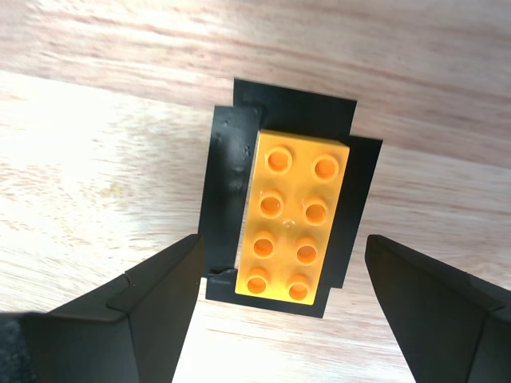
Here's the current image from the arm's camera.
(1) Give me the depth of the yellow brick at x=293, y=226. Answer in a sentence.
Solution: Its depth is about 11.9 cm.
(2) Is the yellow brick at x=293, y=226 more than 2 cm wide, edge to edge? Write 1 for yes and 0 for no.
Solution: 1
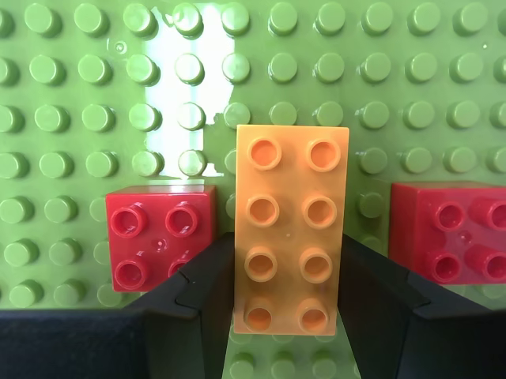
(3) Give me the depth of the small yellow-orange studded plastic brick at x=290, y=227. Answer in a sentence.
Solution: Its depth is about 9.4 cm.
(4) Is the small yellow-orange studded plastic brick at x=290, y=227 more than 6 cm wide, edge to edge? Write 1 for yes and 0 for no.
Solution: 0
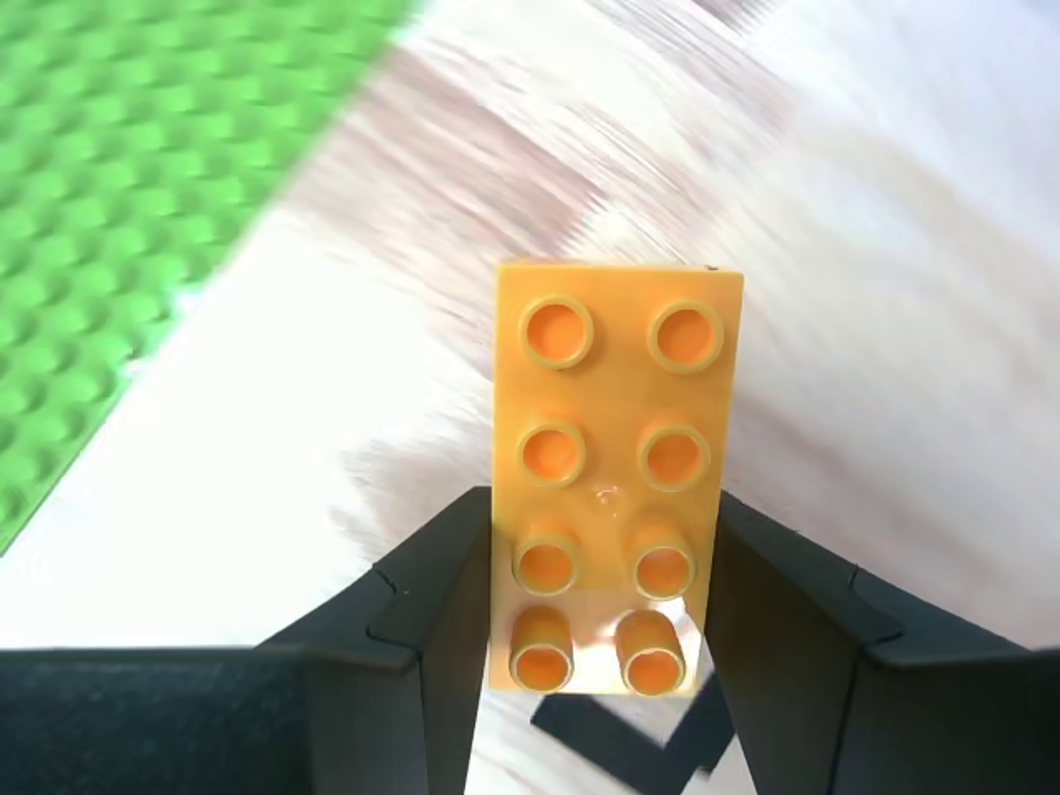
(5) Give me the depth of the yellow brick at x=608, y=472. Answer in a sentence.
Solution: Its depth is about 9.2 cm.
